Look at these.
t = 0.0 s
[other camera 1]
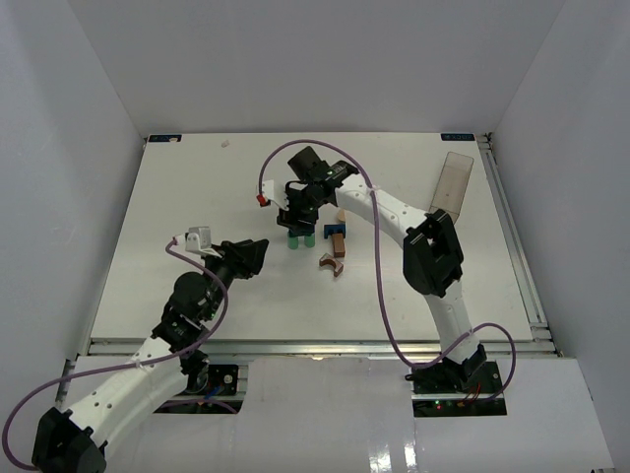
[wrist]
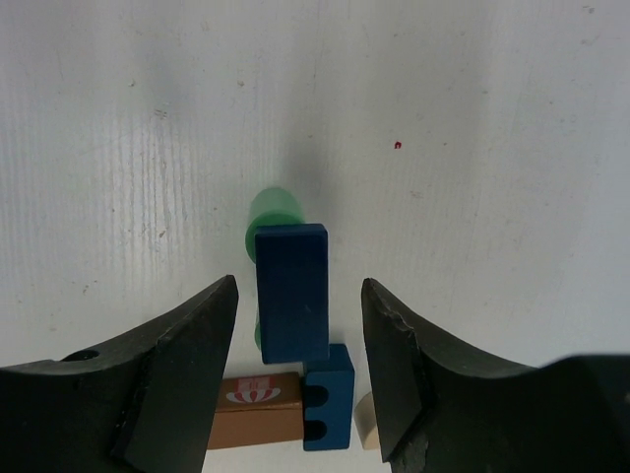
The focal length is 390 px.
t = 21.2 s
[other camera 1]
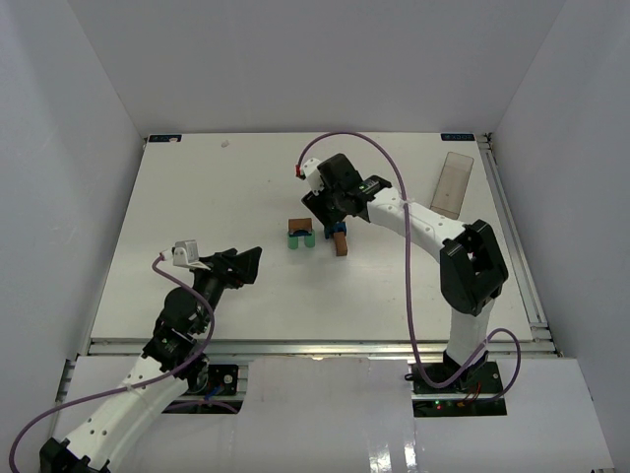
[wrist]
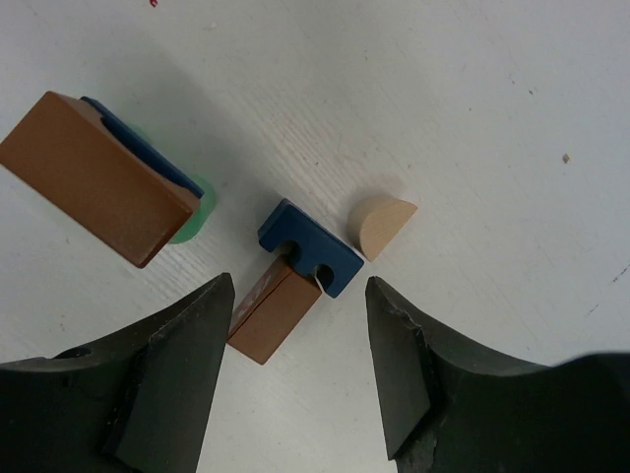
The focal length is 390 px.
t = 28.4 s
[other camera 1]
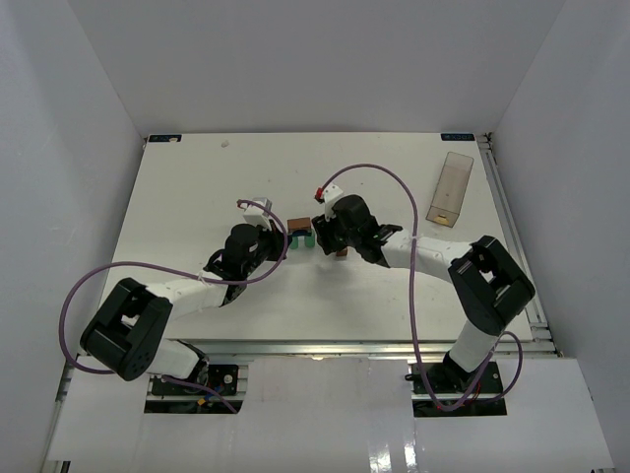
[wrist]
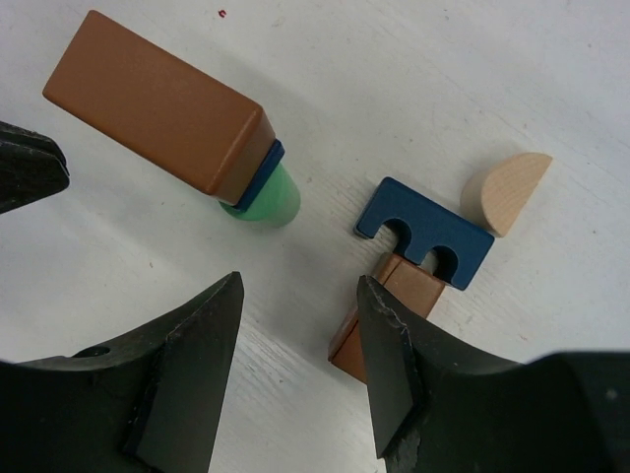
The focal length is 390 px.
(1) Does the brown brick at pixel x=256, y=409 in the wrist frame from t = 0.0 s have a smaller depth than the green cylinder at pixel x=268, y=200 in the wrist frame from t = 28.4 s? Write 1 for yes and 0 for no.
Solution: 0
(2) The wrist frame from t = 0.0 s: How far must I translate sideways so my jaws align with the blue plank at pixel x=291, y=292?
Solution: 0.3 cm to the left
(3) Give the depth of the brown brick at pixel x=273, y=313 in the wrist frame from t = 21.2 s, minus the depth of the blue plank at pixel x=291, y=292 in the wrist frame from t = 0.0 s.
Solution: 7.1 cm
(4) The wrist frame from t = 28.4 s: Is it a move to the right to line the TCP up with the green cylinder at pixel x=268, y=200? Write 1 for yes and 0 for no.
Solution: 0
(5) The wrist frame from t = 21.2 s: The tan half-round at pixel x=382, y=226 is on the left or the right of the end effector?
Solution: Right
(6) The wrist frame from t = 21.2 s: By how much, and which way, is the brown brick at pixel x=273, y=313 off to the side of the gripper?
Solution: 1.9 cm to the left
